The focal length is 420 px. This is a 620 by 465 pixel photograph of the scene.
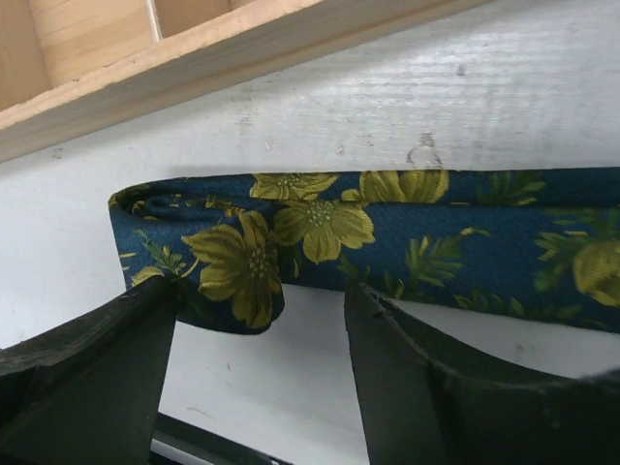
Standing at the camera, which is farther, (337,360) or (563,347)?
(337,360)

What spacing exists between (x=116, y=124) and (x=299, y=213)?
4.18 inches

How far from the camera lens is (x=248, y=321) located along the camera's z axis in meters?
0.139

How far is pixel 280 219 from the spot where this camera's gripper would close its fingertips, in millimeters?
27

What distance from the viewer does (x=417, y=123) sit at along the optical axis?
5.80 inches

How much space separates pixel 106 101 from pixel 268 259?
0.272 feet

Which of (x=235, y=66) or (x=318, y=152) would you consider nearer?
(x=235, y=66)

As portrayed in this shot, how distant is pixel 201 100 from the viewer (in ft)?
0.574

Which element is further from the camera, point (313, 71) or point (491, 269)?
point (313, 71)

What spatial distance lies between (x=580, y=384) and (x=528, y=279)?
98 mm

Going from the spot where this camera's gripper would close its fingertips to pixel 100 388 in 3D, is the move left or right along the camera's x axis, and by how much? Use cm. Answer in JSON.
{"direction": "left", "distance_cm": 2.4}

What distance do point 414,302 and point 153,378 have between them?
0.096 metres

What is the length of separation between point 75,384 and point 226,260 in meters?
0.065

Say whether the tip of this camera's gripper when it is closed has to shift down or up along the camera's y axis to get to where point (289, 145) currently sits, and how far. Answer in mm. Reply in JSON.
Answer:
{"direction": "up", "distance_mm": 53}

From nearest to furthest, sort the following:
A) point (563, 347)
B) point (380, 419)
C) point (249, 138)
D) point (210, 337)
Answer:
1. point (380, 419)
2. point (563, 347)
3. point (249, 138)
4. point (210, 337)

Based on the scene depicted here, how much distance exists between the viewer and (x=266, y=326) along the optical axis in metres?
0.144

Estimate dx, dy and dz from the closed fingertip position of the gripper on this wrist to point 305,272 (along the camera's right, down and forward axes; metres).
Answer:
(0.017, -0.003, 0.014)

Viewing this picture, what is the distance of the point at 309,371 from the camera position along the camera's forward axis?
0.600ft

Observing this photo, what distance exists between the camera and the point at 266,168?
17.1 cm

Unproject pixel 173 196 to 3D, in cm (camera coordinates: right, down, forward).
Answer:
(-5.7, -1.5, 17.0)

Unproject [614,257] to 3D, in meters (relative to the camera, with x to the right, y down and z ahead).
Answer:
(0.083, 0.007, 0.122)

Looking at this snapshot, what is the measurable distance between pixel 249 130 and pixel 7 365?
0.125m

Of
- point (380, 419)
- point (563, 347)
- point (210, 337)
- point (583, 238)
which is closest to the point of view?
point (380, 419)

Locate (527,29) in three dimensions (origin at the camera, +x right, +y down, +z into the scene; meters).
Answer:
(0.065, -0.061, 0.131)

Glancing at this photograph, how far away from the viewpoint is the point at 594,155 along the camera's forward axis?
132 millimetres

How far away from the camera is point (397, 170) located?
0.150m

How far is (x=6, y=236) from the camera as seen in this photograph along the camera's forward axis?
0.244 metres
